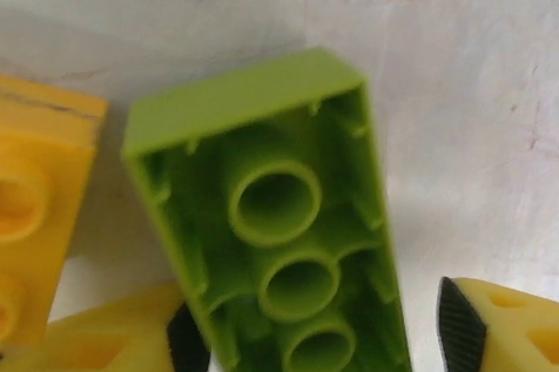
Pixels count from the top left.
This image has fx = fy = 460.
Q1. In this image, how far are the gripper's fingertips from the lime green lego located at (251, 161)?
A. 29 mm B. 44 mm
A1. B

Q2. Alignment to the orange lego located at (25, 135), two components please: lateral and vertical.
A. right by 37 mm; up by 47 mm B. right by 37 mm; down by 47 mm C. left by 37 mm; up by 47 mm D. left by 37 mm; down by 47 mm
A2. C

